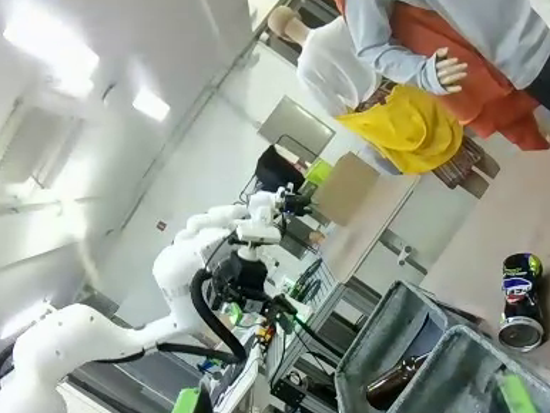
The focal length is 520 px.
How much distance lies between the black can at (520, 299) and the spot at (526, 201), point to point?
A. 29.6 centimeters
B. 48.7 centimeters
A
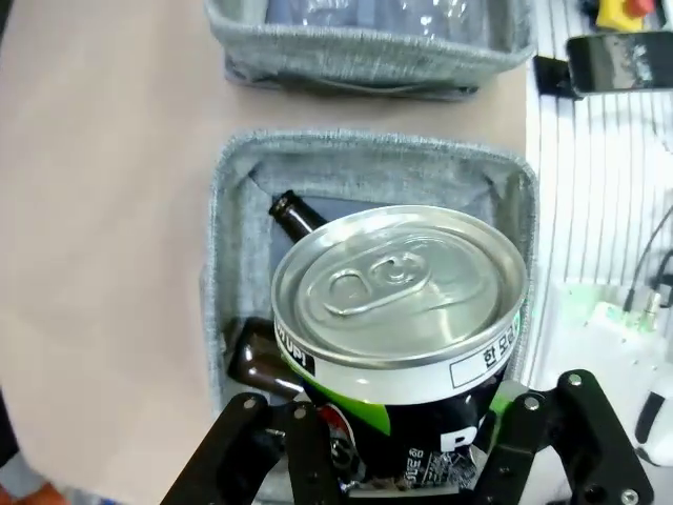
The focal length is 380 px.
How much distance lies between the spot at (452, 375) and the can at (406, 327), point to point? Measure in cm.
1.7 centimeters.
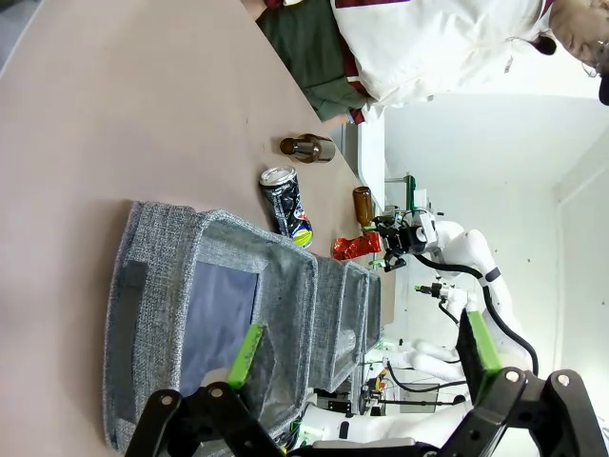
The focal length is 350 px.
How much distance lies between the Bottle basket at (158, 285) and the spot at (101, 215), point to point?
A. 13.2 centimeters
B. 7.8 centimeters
B
